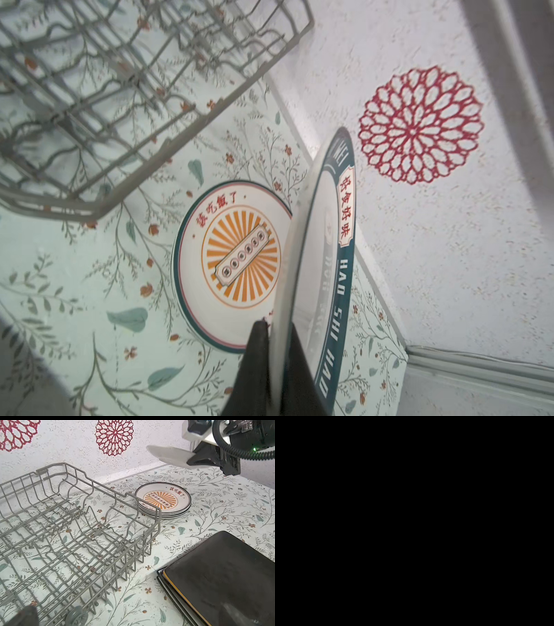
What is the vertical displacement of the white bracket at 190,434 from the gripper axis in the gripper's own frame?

up: 47 millimeters

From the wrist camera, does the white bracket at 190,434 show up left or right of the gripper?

right

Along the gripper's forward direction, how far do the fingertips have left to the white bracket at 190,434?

285 millimeters

